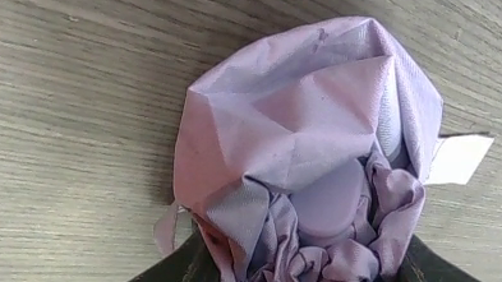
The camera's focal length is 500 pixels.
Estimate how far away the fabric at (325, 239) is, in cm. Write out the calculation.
Physical span ≈ 4.7 cm
Edges: (195, 219), (403, 252)
Span in the image = √((403 - 195)² + (252 - 219)²) = 211 px
Distance = focal length · physical span / span in the image = 500 · 4.7 / 211 = 11.1 cm
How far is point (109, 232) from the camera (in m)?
0.17
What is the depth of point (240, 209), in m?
0.11
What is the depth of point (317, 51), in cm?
12.3
